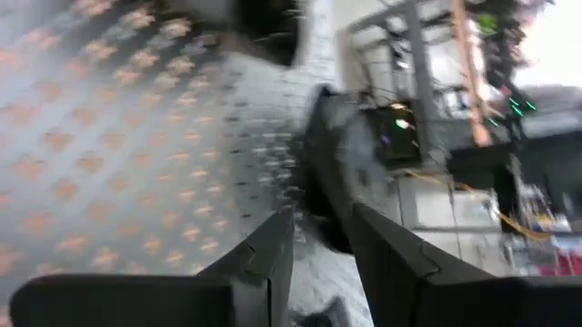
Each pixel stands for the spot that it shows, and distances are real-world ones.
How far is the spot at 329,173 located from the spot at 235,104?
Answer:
0.2 feet
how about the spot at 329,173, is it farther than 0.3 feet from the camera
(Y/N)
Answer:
Y
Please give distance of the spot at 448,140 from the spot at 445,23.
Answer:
3.7 feet
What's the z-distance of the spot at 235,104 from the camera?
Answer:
0.5 feet
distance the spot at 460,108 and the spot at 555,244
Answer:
3.8 feet
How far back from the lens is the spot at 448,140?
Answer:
7.5 feet
